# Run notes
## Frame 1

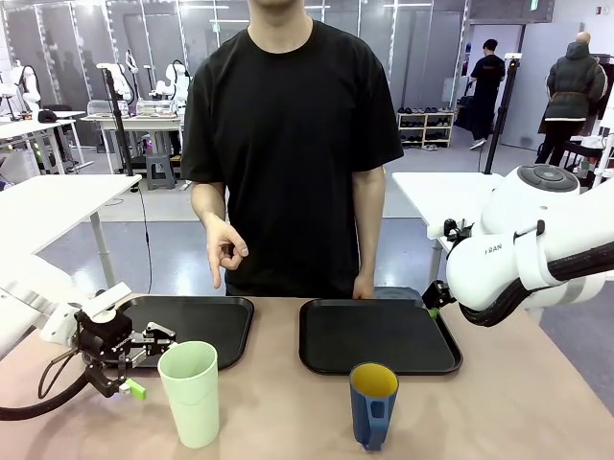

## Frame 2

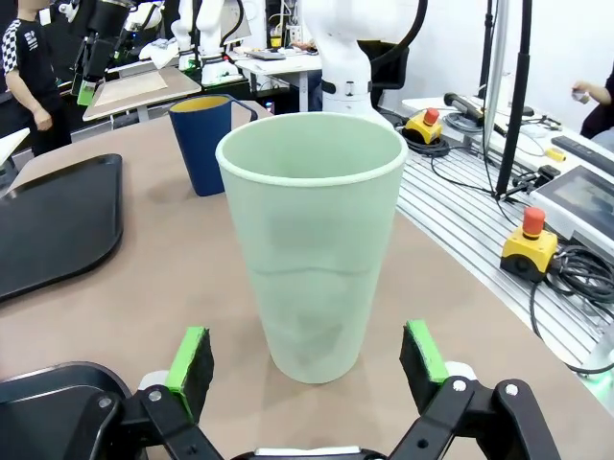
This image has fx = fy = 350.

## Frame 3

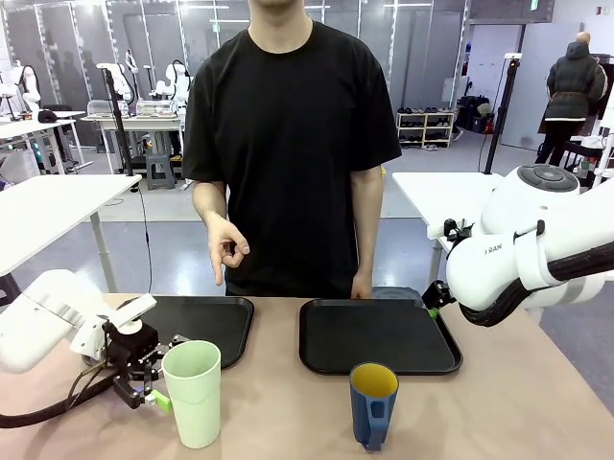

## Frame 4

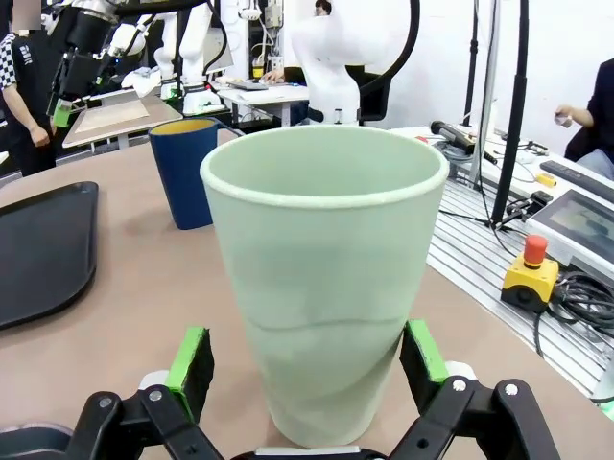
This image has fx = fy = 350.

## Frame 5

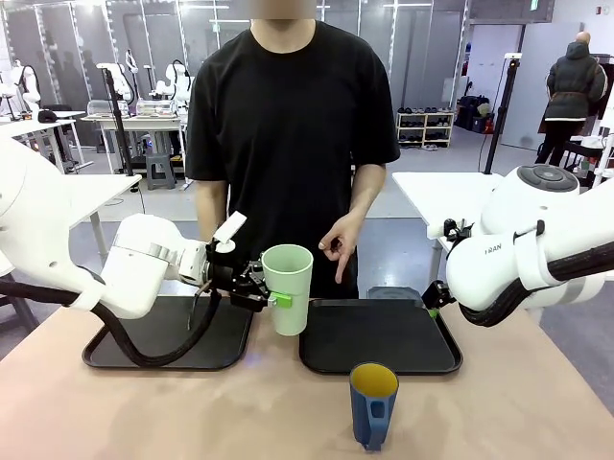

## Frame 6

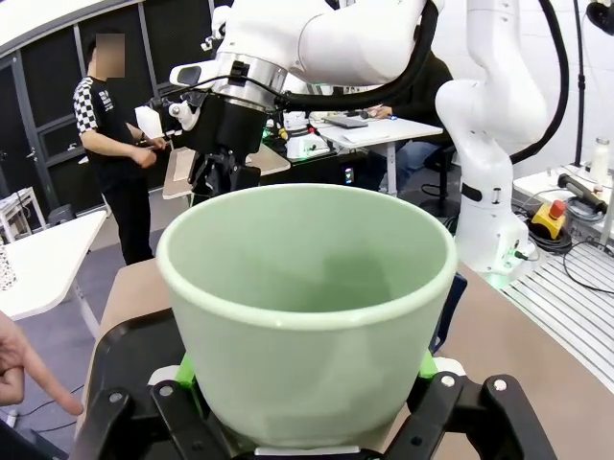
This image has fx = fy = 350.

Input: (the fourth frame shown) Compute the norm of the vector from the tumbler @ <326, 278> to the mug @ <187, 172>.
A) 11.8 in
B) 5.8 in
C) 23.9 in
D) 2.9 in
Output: A)
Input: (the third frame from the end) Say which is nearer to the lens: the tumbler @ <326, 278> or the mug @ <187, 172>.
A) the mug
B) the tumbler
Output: B)
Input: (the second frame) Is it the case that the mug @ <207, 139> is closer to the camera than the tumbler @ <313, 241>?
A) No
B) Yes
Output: A)
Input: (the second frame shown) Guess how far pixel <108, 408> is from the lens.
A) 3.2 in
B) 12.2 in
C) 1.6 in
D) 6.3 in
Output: A)
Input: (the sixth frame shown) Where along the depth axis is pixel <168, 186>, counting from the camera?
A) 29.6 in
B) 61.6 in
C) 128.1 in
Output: B)
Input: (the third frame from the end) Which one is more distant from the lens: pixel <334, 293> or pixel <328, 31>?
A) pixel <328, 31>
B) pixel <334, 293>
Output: A)
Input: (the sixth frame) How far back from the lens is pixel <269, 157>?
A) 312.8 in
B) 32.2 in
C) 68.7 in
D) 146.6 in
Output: C)
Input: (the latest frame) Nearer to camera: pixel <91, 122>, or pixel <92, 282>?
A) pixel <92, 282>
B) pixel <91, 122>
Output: B)
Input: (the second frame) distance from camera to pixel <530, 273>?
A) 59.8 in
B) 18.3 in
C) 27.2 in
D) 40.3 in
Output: B)
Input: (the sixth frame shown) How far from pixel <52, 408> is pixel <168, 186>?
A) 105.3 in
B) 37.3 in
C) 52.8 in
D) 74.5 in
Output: C)
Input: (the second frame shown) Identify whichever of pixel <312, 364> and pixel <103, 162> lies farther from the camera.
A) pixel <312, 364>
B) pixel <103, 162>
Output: B)
